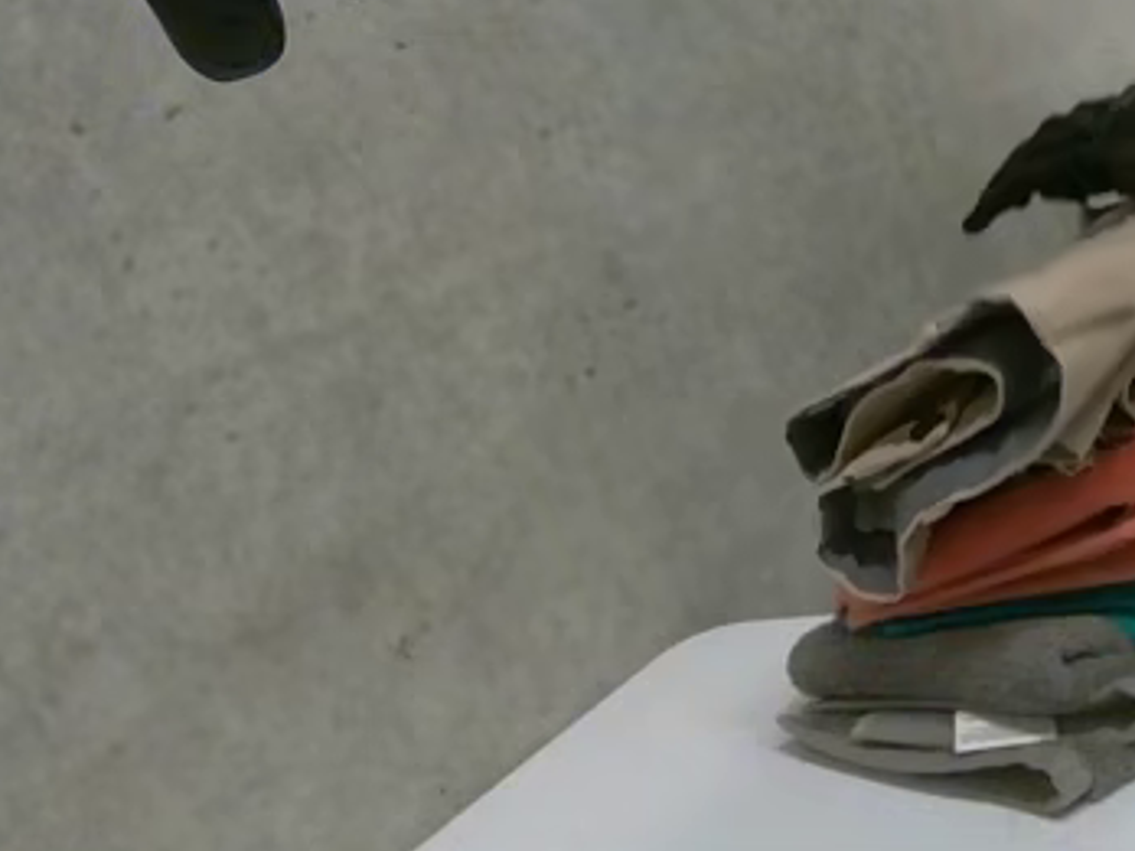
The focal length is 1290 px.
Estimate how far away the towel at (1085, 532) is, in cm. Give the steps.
True size ≈ 5.2 cm
Opposite edges: (1058, 473), (1109, 582)
Size in pixels = √((1109 − 1058)² + (582 − 473)²) = 120 px
Distance = focal length × true size / size in pixels = 1290 × 5.2 / 120 = 55.9 cm
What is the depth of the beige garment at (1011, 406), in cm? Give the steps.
True size ≈ 7.1 cm
Opposite edges: (955, 318), (1047, 461)
Size in pixels = √((1047 − 955)² + (461 − 318)²) = 170 px
Distance = focal length × true size / size in pixels = 1290 × 7.1 / 170 = 53.9 cm
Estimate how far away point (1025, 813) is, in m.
0.546
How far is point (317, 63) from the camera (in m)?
0.806
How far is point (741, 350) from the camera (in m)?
1.083
